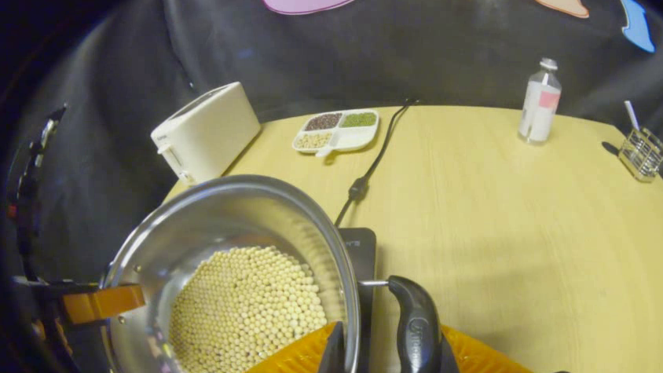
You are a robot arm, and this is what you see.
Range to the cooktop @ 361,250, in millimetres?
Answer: 224 millimetres.
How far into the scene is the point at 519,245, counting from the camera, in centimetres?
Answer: 22.4 centimetres.
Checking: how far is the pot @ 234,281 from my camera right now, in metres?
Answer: 0.215 metres.
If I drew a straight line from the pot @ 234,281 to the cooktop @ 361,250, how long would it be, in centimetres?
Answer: 12.9 centimetres.
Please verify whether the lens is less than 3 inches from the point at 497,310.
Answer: No.
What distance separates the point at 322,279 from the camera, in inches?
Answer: 7.4 inches.
